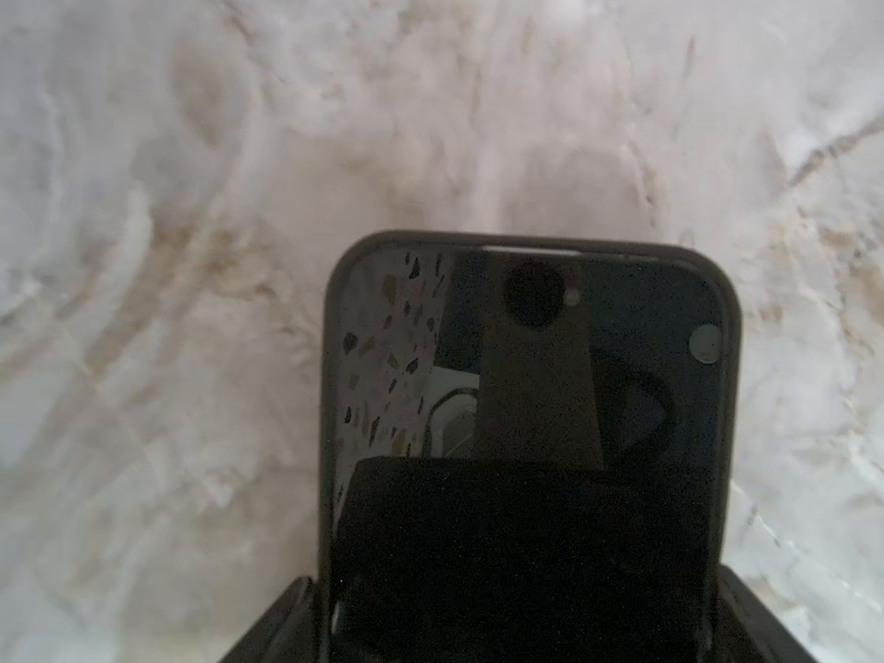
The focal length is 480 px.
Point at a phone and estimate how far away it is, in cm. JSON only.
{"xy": [534, 366], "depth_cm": 8.1}
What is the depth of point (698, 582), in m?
0.083
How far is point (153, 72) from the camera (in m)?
0.086
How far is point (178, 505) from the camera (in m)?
0.092
